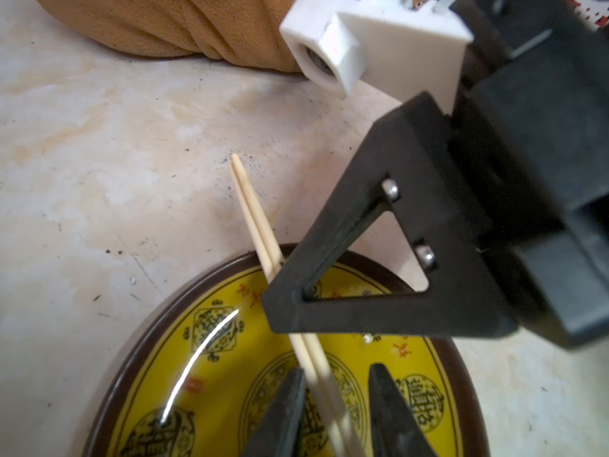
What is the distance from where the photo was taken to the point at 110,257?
14.5 cm

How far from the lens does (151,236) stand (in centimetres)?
15.3

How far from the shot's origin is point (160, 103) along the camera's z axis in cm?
20.5

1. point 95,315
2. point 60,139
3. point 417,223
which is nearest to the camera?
point 417,223

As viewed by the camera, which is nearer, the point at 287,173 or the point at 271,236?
the point at 271,236

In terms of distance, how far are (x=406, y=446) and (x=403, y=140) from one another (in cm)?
7.2

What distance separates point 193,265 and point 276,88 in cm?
16.4

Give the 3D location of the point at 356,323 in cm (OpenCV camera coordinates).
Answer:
(1.7, 2.8, 8.2)

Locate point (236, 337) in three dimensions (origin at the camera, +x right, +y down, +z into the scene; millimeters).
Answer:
(-30, 47, 127)

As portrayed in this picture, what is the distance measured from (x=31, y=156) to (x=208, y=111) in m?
0.101

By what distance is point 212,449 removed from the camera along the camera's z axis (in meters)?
0.107

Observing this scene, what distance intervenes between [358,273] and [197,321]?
3.17 inches

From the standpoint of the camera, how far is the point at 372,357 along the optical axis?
0.131 meters

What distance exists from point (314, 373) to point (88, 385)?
0.092 metres

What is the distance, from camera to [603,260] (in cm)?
4.0

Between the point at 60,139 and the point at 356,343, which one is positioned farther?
the point at 60,139

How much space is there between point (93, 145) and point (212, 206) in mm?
81

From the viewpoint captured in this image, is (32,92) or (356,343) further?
(32,92)

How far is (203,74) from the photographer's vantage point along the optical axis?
0.229 metres

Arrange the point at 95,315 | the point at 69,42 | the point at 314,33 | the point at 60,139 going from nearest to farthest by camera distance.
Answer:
the point at 314,33 → the point at 95,315 → the point at 60,139 → the point at 69,42

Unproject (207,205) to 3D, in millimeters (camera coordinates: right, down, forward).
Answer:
(-57, -13, 168)

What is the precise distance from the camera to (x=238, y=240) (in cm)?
15.9

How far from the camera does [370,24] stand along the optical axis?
9.1 cm
